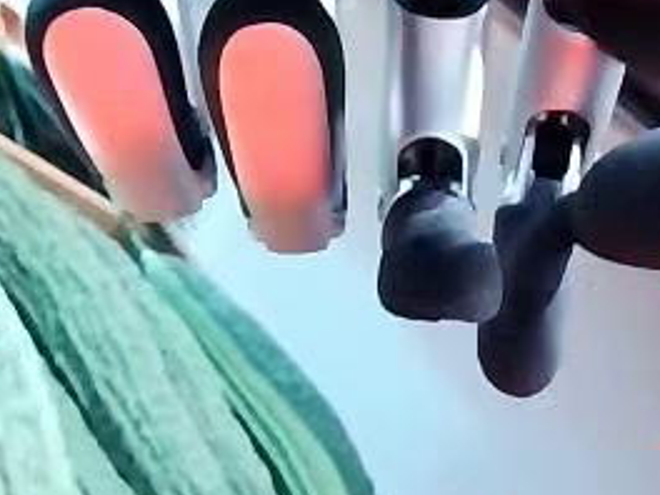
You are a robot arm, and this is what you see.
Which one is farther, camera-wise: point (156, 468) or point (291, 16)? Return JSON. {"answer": "point (156, 468)"}
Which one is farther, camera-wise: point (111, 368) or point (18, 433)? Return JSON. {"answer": "point (111, 368)"}
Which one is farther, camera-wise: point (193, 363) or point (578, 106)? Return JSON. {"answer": "point (193, 363)"}
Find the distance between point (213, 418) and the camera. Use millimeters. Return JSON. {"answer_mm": 326}
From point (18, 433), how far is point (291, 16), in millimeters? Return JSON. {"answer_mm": 168}
